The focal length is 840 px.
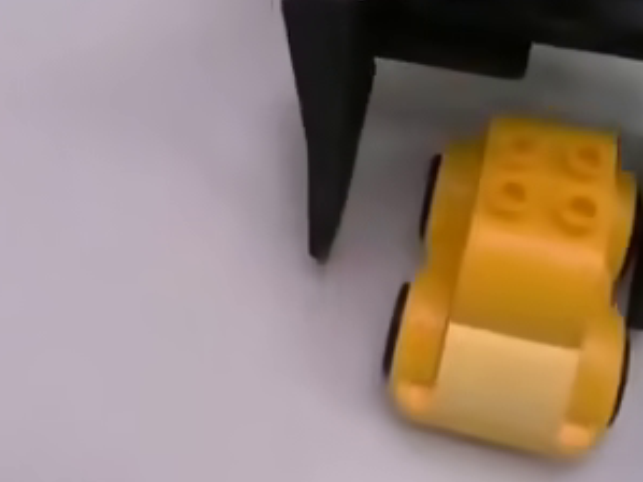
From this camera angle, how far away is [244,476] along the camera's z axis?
227 millimetres

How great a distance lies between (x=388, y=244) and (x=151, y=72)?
11.5 centimetres

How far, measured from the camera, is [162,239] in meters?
0.270

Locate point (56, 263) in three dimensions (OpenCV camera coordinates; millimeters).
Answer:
(-84, 7, 265)

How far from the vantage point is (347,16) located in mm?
228

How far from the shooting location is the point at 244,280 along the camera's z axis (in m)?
0.261

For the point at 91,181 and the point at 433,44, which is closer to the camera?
the point at 433,44

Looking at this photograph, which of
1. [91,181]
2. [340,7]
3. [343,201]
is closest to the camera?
[340,7]

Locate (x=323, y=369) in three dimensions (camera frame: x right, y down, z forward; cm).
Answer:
(0.0, 3.7, 24.4)

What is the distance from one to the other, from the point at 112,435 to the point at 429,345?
0.300ft

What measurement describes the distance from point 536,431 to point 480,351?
0.082 ft

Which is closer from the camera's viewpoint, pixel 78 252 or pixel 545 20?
pixel 545 20

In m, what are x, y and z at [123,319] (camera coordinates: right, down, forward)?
(-0.060, 0.024, 0.254)

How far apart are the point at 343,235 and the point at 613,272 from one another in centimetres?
8.7

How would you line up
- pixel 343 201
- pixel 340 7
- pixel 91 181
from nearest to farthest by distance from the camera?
pixel 340 7 → pixel 343 201 → pixel 91 181

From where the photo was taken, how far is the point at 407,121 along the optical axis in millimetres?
296

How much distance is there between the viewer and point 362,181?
11.09 inches

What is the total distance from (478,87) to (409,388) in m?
0.129

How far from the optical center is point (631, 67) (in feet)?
1.014

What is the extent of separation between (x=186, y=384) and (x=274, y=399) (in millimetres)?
26

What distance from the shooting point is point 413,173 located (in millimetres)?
283

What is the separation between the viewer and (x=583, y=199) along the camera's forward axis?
0.214 meters

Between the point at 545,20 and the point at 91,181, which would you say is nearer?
the point at 545,20
